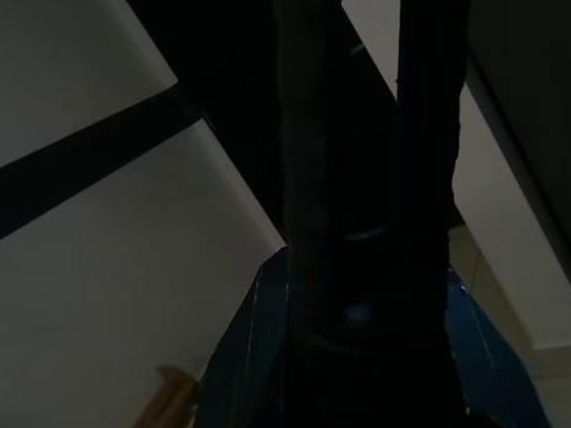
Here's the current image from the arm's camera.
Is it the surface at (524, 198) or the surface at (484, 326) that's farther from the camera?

surface at (524, 198)

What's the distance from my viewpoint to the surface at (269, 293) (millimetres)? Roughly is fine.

81

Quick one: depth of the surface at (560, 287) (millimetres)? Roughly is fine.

1045

